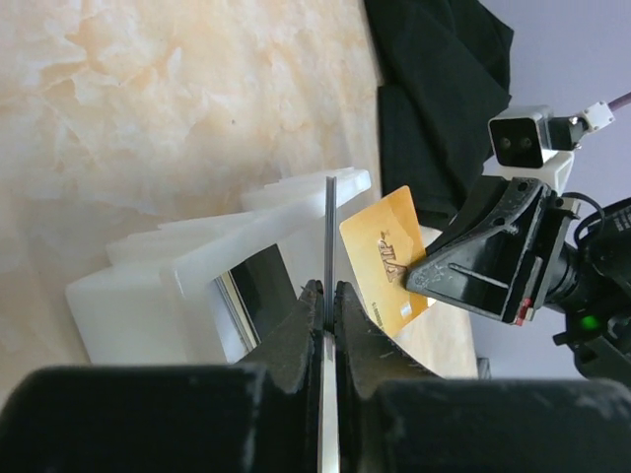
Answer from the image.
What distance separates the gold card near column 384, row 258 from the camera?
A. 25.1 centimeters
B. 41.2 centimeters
A
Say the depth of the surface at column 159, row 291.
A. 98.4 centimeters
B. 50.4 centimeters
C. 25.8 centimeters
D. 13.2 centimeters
D
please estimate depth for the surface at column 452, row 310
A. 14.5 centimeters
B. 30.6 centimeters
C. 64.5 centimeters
C
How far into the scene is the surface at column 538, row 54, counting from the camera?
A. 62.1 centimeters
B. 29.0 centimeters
A
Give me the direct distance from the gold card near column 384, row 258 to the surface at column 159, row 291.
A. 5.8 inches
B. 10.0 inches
A
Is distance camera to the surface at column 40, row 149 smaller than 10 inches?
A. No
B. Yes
B
